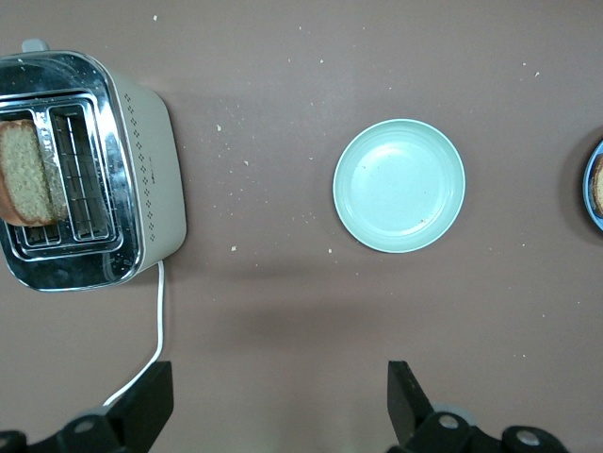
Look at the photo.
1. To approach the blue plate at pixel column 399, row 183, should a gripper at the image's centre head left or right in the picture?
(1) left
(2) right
(2) right
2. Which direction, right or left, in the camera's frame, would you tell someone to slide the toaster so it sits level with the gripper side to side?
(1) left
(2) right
(2) right
